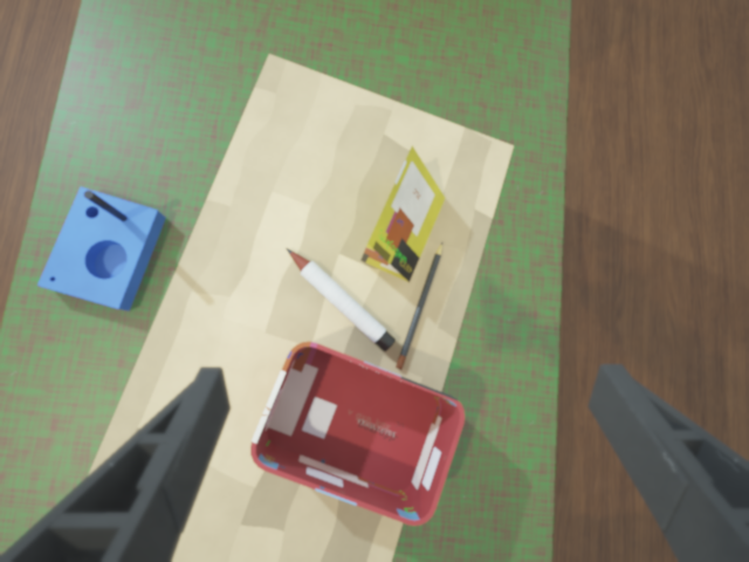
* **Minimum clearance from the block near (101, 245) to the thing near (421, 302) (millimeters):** 258
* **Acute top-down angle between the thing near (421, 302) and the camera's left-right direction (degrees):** 70
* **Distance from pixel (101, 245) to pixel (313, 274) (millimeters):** 198
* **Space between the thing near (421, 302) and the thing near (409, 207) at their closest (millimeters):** 12
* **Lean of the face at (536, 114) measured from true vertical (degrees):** 90
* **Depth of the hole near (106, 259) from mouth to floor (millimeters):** 18
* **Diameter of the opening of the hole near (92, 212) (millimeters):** 12
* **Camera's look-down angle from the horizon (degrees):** 79
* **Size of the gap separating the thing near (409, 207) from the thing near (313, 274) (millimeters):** 35
